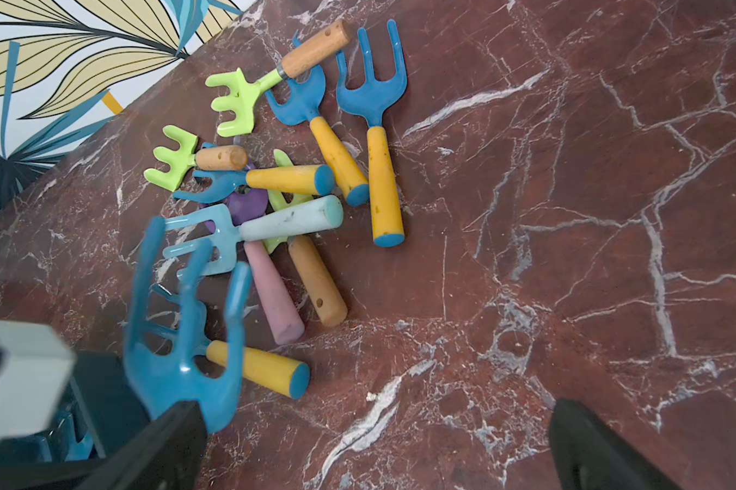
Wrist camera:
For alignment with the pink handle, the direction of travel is left.
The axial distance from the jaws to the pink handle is 6.8 inches.
